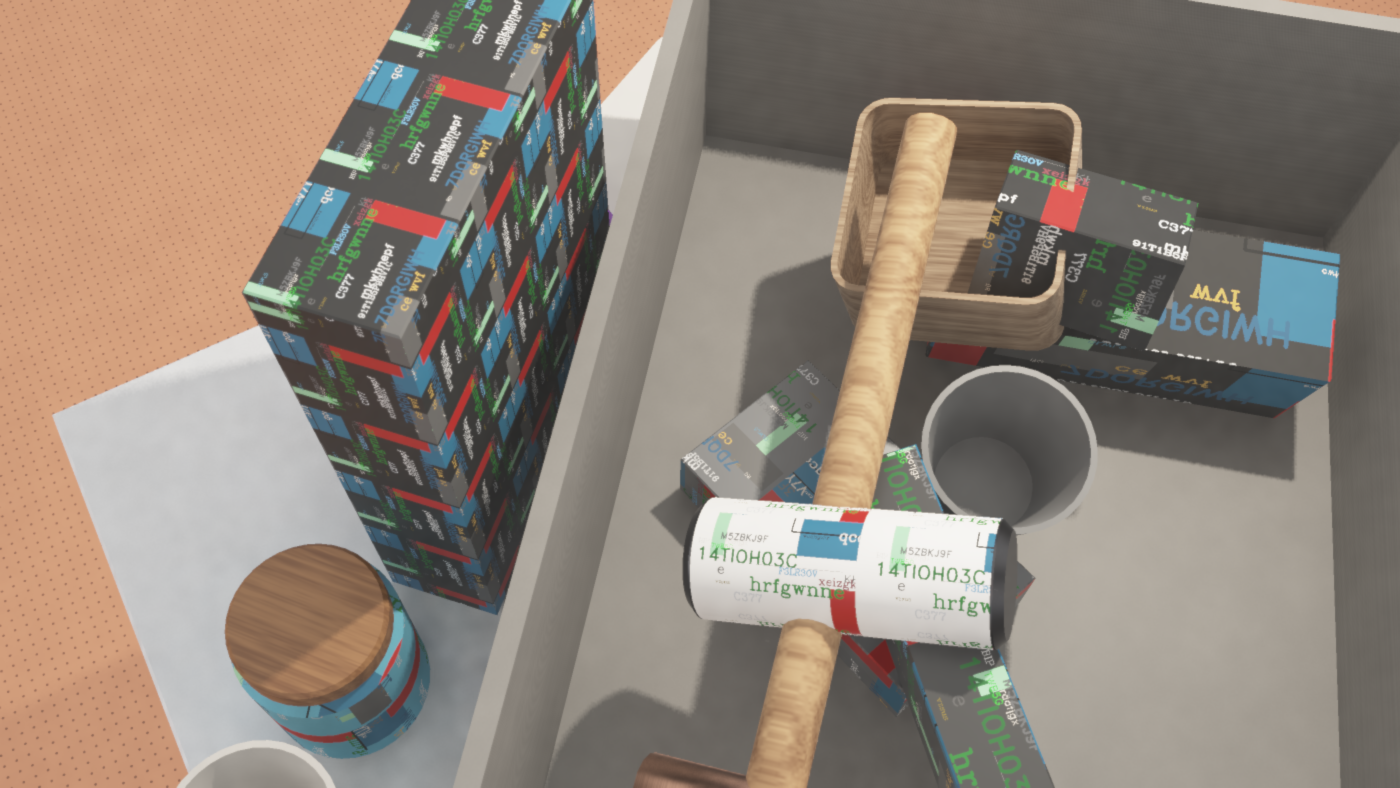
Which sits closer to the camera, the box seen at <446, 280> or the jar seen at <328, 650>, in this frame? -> The box.
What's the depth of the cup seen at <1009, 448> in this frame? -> ~68.2 centimeters.
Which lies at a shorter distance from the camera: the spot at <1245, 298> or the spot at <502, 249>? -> The spot at <502, 249>.
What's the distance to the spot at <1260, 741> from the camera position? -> ~66.5 centimeters.
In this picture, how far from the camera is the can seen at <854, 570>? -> ~53.9 centimeters.
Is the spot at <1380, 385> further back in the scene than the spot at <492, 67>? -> Yes.
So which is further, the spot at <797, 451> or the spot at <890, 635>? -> The spot at <797, 451>.
